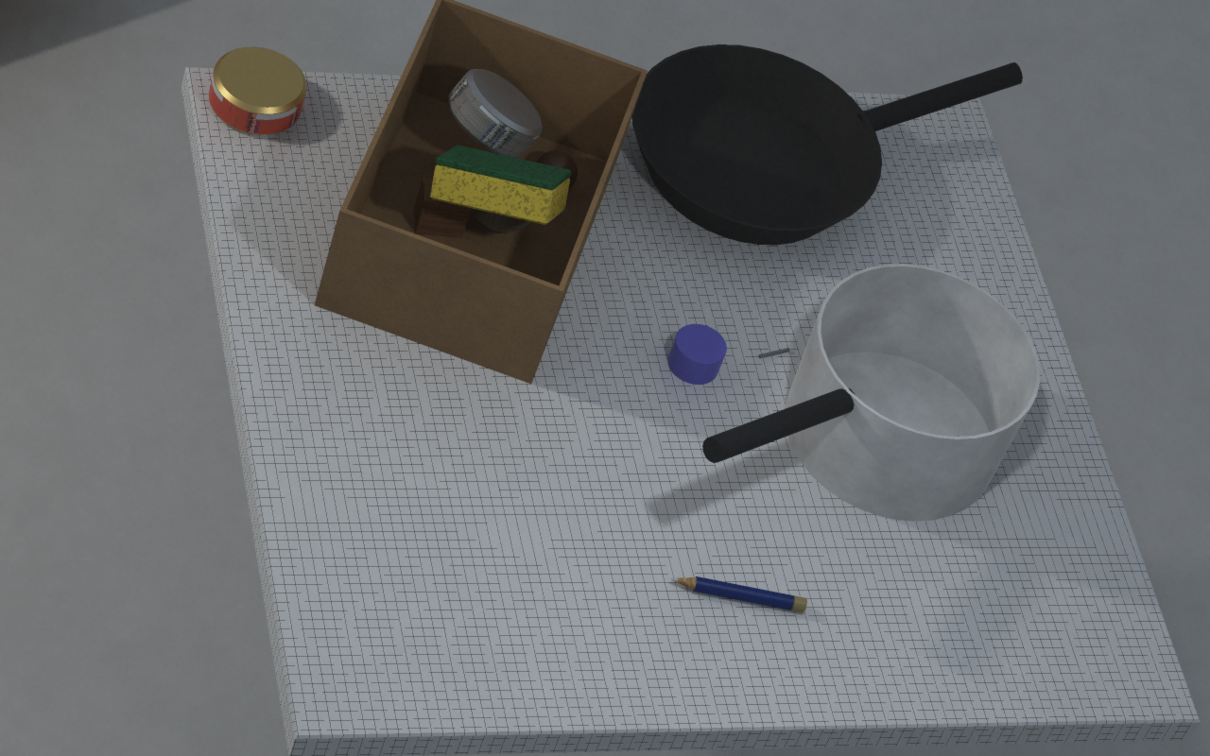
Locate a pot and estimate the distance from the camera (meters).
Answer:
(913,379), 3.252 meters

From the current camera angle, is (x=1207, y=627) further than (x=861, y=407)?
Yes

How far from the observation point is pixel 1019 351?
10.411 ft

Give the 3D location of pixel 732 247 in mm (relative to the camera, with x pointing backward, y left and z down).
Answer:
(-3314, -116, -119)

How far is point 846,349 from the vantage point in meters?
3.25

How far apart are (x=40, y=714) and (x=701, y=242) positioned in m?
0.84

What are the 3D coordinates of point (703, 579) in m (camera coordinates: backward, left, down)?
(-3.026, -0.082, 0.168)

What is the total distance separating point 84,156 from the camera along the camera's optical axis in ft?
13.45

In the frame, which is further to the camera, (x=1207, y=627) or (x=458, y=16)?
(x=1207, y=627)

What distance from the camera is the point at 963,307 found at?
3.21 meters

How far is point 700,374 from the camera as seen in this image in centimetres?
317.9

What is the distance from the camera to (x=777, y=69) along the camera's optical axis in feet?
11.28

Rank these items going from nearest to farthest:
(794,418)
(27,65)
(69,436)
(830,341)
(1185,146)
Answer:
(794,418) < (830,341) < (69,436) < (27,65) < (1185,146)

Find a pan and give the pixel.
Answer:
(771, 139)

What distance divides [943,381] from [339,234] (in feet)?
1.88

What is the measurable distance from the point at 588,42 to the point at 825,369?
1.42 metres

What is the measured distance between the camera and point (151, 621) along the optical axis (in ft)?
12.12

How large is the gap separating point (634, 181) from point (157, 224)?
0.89 meters

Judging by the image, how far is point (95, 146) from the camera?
4115 millimetres
